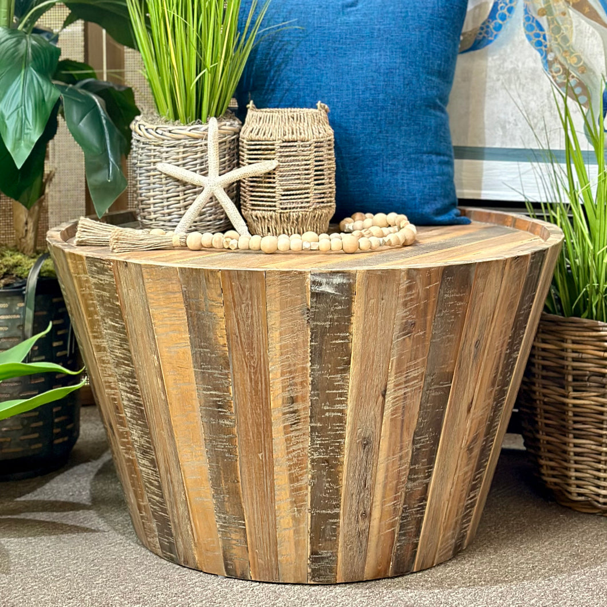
**Which is largest, the weathered wood plank @ (366, 413) or the wooden table top @ (418, 255)?**
wooden table top

**Teleop here, how wide is the white starfish @ (215, 183) so I can set the jaws, in centimeters?**
19

**Estimate how far the wooden bead garland @ (334, 241) lies from the white starfish @ (215, 183) in the physical scene. Measure in centimeters.**
24

**Camera distance of the wooden bead garland @ (334, 241), in centimeters?**
183

